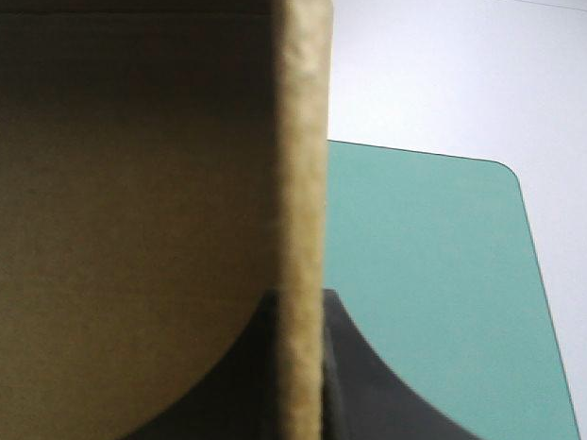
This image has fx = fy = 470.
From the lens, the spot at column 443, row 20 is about 68.6cm away.
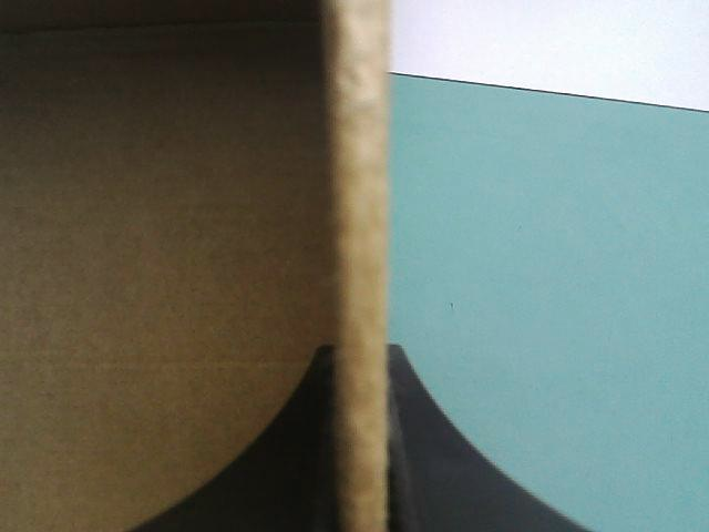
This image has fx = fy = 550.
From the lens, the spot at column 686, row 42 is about 48.3cm away.
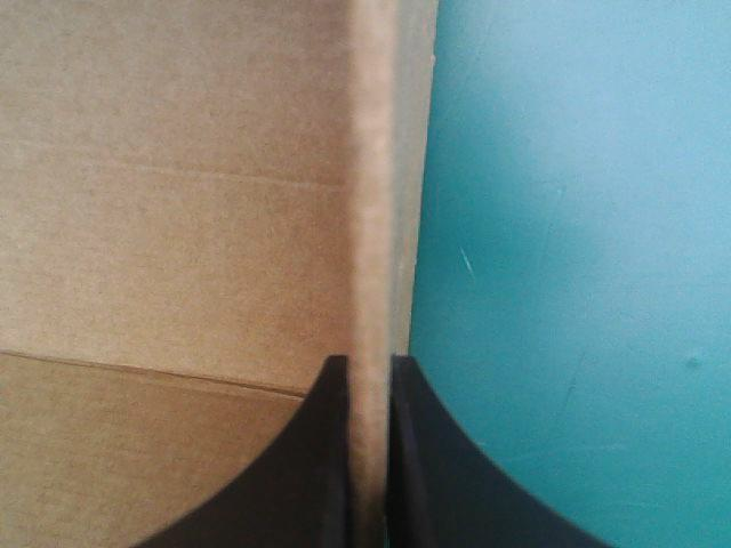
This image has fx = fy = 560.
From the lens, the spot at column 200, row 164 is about 17.8cm away.
